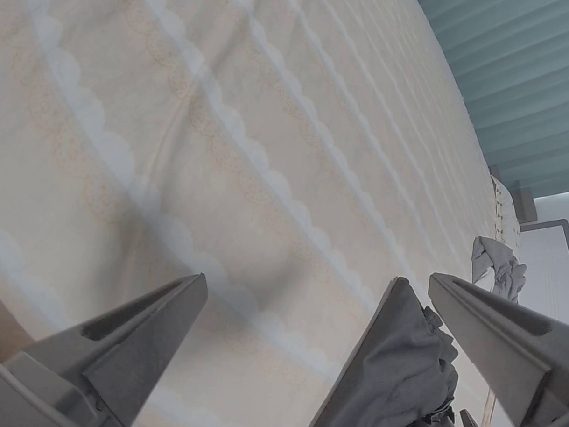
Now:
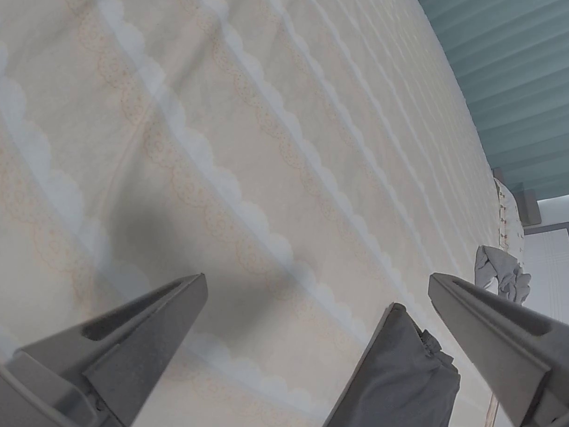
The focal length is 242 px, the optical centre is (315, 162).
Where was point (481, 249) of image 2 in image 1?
[477, 239]
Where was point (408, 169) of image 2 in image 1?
[409, 156]
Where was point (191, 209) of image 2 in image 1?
[228, 173]
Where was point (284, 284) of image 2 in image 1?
[304, 246]
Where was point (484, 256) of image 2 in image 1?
[481, 247]
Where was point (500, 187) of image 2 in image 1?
[497, 184]
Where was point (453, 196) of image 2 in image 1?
[450, 187]
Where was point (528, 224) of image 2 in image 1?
[524, 221]
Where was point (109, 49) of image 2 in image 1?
[156, 32]
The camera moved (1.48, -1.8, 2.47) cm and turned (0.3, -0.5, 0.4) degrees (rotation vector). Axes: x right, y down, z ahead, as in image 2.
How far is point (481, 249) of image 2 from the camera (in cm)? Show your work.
Same point in image 1: (477, 239)
Lens distortion: too large to triangulate
Depth ≈ 56.9 cm
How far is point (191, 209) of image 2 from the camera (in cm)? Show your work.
Same point in image 1: (228, 173)
Lens distortion: too large to triangulate
Depth ≈ 12.4 cm
